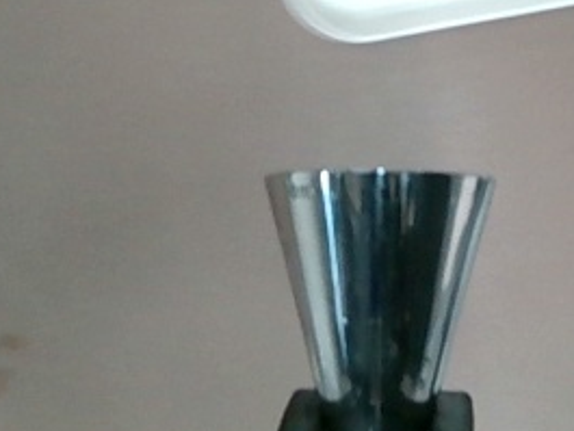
camera depth of the steel jigger at column 377, row 269: 14.0 centimetres
the surface at column 94, row 81 ↔ the steel jigger at column 377, row 269 distance: 29.3 centimetres
the surface at column 76, row 328 depth (from camera): 49.2 centimetres
Euclidean the surface at column 11, row 395–the surface at column 16, row 351: 3.4 centimetres
viewer distance to the surface at column 308, row 22: 38.8 centimetres
the surface at column 16, row 351 observed depth: 50.0 centimetres
